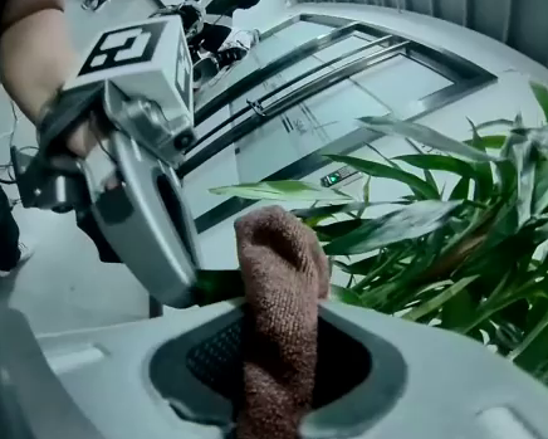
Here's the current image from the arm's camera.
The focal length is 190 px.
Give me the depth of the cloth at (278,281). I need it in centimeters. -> ~8.1 centimeters
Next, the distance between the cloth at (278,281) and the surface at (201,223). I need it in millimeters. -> ~1311 millimeters
